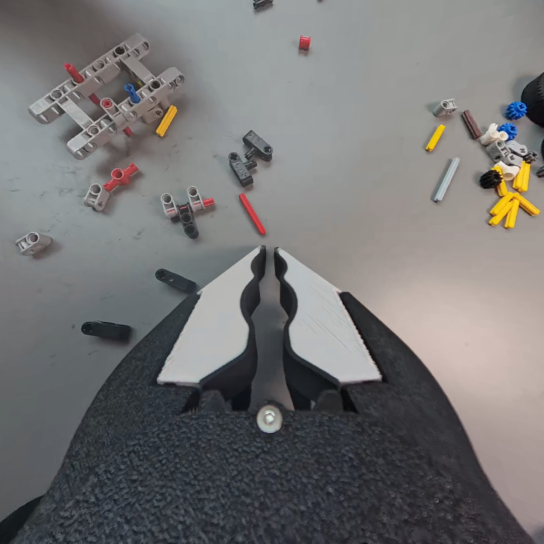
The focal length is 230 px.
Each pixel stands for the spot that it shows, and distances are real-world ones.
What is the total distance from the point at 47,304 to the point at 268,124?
188mm

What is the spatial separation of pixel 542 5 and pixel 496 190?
0.192 meters

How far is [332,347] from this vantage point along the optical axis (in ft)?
0.240

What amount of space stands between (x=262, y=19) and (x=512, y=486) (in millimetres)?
379

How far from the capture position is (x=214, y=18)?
174 mm

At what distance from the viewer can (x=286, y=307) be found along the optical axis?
0.350 ft

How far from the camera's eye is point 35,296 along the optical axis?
138 millimetres

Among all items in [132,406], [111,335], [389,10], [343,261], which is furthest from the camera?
[389,10]

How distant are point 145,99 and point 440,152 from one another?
21.5 cm

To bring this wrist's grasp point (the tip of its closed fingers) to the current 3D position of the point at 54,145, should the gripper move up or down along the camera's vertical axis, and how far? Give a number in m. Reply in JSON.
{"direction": "up", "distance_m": 0.069}

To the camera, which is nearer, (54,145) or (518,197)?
(54,145)

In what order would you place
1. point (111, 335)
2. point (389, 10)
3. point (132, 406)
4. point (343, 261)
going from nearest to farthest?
point (132, 406), point (111, 335), point (343, 261), point (389, 10)

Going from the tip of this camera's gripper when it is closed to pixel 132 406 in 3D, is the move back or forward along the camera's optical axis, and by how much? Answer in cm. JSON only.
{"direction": "back", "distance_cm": 9.5}

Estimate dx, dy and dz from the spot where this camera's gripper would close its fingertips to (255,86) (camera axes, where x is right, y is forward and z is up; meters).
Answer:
(-0.012, 0.018, 0.124)

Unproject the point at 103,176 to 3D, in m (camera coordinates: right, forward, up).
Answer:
(-0.112, 0.152, 0.064)

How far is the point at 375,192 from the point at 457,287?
9.1cm

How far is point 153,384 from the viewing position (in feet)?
0.204

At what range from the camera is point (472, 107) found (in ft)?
0.610

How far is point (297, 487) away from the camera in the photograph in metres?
0.042

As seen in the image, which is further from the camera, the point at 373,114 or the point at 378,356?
the point at 373,114

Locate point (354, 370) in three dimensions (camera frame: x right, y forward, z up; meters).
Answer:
(0.024, 0.066, -0.029)

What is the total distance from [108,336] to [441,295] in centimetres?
22.0

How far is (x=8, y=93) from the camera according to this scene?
5.98 inches

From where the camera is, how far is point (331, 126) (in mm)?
172

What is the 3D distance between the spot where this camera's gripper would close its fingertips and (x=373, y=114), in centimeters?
13.5

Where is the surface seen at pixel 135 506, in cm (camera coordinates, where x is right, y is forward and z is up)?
(-2.4, 4.0, -4.1)

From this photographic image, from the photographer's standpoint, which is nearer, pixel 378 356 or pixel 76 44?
pixel 378 356
